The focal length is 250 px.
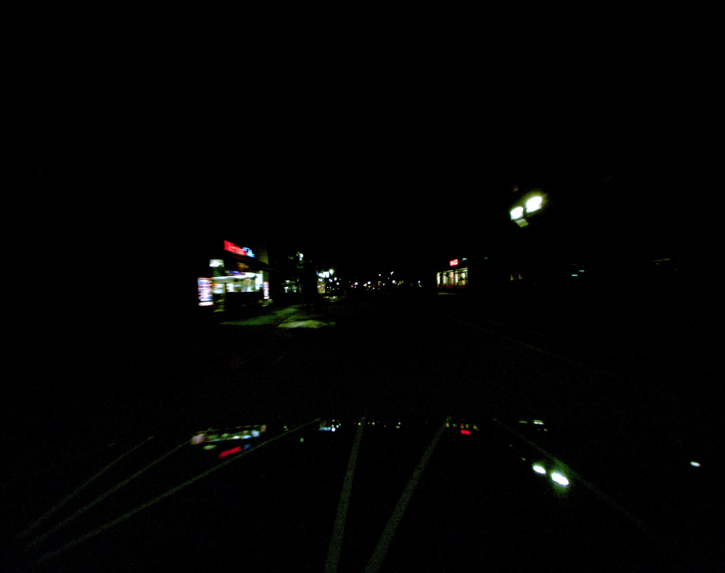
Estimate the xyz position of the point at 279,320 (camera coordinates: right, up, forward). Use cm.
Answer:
(-438, -162, 1318)

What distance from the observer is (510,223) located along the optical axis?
22762mm

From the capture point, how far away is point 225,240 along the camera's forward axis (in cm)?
1337

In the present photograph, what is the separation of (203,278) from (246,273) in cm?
428

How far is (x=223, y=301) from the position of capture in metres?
13.1

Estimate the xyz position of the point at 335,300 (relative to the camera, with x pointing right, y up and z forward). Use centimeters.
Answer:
(-279, -105, 2490)

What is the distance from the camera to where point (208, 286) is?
11696 mm

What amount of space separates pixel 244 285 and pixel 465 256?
15147 mm

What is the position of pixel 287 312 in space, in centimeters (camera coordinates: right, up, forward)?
(-527, -160, 1750)

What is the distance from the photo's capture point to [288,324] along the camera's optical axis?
39.1 feet

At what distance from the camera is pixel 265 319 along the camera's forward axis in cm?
1392

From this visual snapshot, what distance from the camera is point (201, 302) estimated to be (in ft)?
36.5

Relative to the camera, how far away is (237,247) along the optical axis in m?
14.6

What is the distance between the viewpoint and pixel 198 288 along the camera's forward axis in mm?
11087
